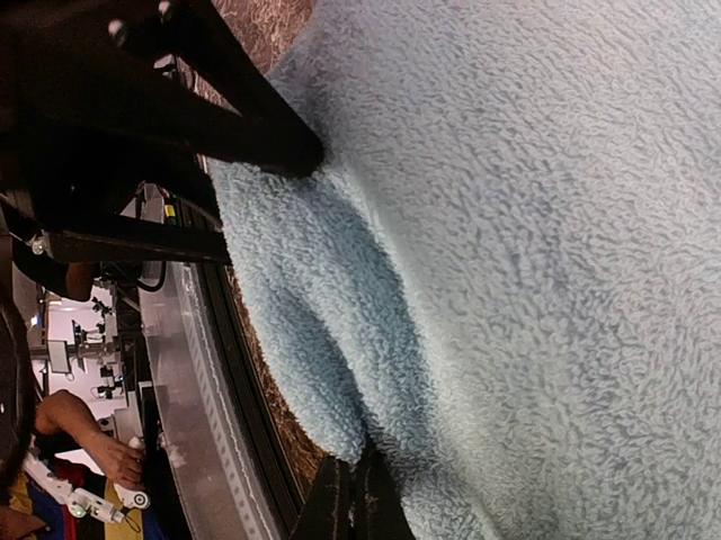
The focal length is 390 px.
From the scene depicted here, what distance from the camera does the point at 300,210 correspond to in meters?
0.10

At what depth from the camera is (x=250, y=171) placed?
4.34 inches

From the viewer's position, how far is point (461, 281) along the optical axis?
7.8 cm

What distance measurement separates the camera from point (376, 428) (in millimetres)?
88

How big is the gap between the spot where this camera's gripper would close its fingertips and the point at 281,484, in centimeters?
11.8

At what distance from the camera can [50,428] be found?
0.68 metres

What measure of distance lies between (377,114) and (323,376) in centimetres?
6.8

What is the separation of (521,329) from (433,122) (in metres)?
0.05

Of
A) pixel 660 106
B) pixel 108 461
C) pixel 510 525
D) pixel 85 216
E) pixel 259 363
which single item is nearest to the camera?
pixel 660 106

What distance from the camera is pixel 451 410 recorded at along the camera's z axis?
82 millimetres

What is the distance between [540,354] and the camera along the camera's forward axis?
6.4 centimetres

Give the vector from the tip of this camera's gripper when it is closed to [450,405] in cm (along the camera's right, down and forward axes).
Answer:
(2.2, -2.1, -1.2)

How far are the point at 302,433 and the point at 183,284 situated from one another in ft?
0.75

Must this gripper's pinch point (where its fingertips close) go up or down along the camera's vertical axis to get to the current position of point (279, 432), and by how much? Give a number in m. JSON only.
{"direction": "down", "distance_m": 0.030}

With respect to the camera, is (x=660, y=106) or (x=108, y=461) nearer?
(x=660, y=106)

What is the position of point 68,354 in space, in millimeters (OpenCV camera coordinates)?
(-2329, 694, 2556)

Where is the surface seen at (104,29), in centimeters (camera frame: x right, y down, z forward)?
(-5.6, -5.5, 6.4)

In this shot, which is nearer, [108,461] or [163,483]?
[108,461]

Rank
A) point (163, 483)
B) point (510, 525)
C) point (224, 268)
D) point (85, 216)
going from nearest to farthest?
1. point (510, 525)
2. point (85, 216)
3. point (224, 268)
4. point (163, 483)

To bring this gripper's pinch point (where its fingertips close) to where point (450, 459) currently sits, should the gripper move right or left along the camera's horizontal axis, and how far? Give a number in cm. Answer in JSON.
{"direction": "right", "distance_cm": 2.3}

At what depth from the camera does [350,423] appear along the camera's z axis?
0.283 ft

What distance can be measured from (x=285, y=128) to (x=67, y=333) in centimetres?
353.0

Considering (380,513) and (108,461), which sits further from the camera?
(108,461)

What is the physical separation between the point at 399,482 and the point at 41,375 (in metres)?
3.59

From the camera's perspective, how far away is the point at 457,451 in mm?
80

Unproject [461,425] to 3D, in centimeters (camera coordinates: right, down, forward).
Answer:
(2.5, 3.5, 8.0)

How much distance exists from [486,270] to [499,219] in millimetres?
10
